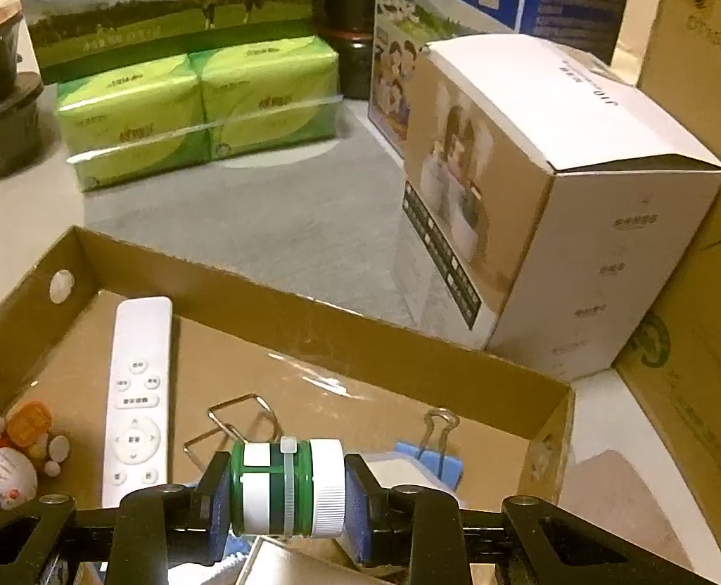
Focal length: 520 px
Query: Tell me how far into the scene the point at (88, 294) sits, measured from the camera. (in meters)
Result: 0.351
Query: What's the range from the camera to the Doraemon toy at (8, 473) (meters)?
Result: 0.220
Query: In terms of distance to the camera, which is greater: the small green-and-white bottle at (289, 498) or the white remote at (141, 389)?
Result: white remote
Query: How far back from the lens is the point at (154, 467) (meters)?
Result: 0.263
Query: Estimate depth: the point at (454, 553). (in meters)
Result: 0.072
